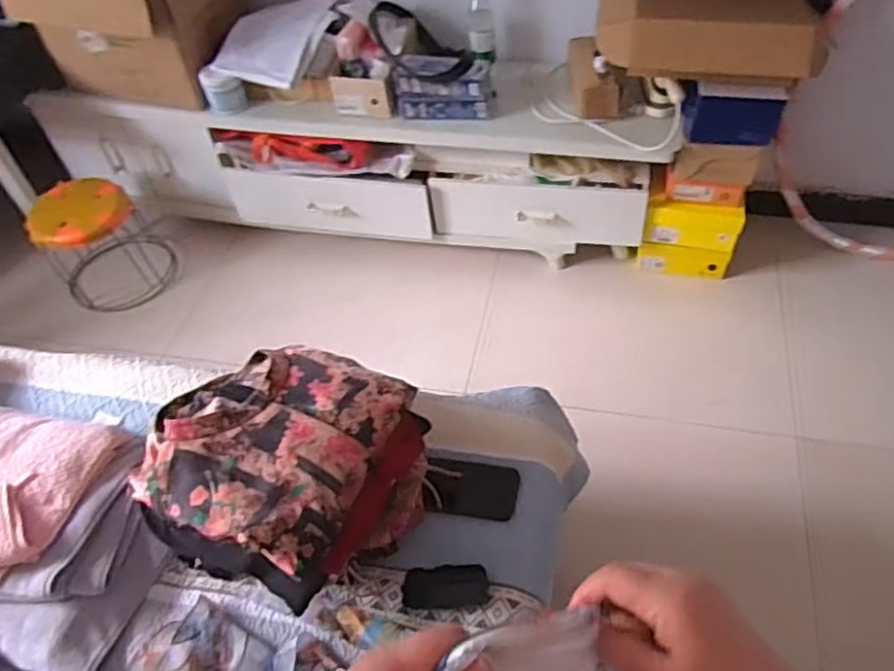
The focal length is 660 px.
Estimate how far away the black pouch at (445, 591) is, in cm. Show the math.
Opposite edges: (400, 589), (490, 586)
Actual size ≈ 11.7 cm
Size in pixels = √((490 − 400)² + (589 − 586)²) = 90 px
Depth = focal length × actual size / size in pixels = 660 × 11.7 / 90 = 85.8 cm
